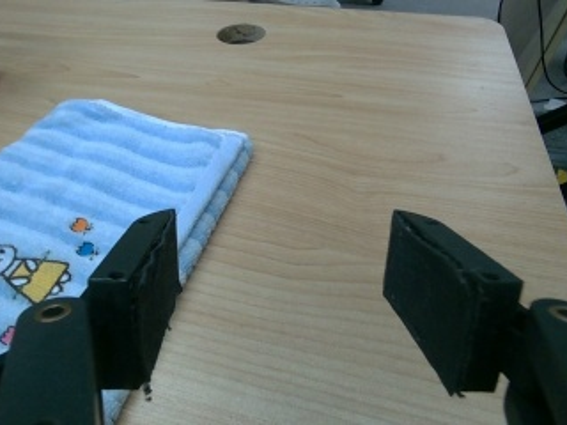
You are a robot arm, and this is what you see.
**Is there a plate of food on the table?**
No, there isn't.

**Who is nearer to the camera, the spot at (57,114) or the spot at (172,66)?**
It's the spot at (57,114).

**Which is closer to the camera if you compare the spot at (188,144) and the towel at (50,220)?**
The towel at (50,220) is nearer.

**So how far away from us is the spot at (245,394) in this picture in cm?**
The camera is 15.3 cm from the spot at (245,394).

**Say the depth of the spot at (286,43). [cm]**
The depth is 37.0 cm.

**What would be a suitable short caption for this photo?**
Folded blue towel on a wooden table

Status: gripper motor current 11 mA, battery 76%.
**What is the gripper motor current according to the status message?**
11 mA

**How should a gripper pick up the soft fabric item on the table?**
Pinch it firmly by a folded edge and lift slowly so that it doesn't unfold.

